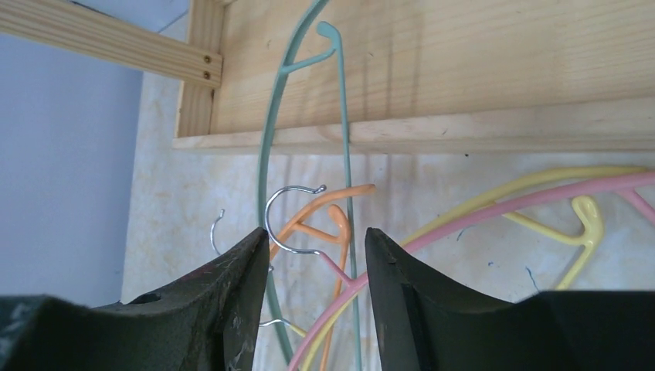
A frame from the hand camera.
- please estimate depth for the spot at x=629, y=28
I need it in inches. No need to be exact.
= 7
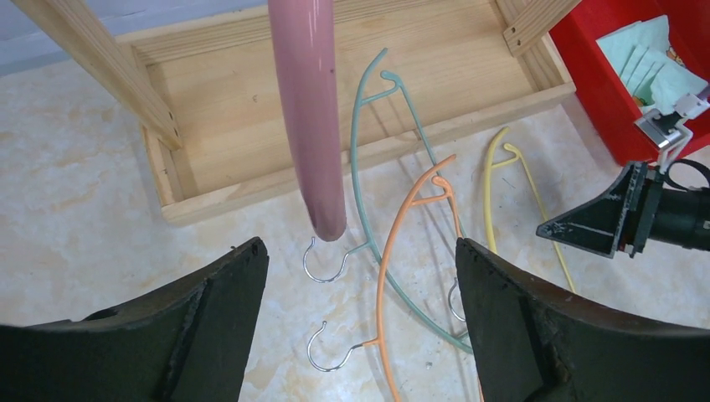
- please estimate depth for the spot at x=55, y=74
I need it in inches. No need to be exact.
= 18
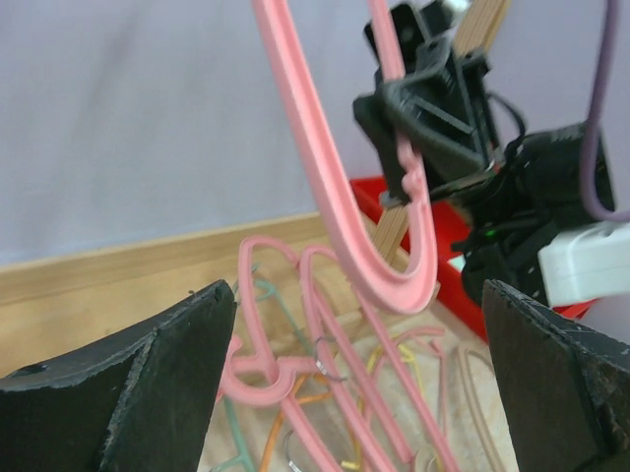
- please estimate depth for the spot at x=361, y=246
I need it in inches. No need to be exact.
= 6
